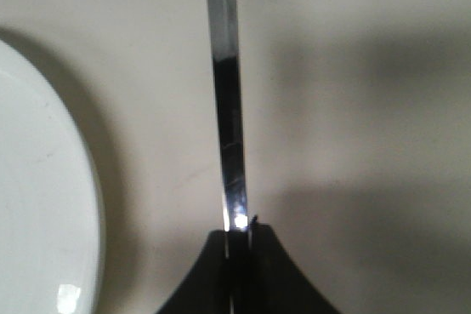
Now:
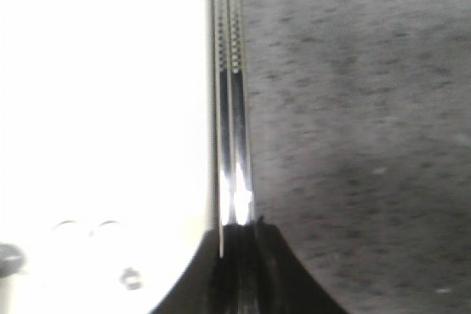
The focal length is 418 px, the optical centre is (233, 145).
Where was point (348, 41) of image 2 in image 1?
out of view
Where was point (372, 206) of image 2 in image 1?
out of view
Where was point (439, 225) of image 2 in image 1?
out of view
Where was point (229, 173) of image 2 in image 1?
moved
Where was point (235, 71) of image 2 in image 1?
moved
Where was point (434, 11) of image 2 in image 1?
out of view
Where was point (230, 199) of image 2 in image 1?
moved
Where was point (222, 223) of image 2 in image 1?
moved
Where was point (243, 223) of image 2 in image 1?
moved
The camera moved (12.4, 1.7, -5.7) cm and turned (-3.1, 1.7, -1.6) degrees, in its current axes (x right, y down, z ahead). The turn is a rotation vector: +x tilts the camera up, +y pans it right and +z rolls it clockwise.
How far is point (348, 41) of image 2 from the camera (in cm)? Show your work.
Match in image 1: out of view, so can't triangulate
Depth ≈ 19.3 cm
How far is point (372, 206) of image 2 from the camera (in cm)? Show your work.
Match in image 1: out of view, so can't triangulate
Depth ≈ 18.5 cm
